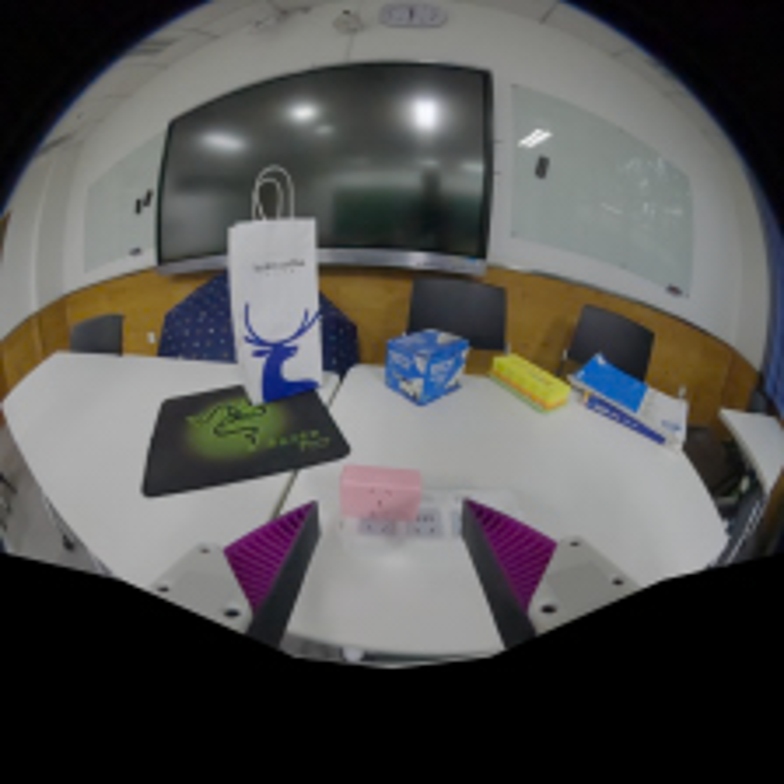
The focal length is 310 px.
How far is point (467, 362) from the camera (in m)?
1.634
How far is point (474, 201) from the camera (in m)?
1.135
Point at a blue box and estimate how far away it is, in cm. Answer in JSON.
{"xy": [425, 365], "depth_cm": 46.5}
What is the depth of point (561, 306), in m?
1.434
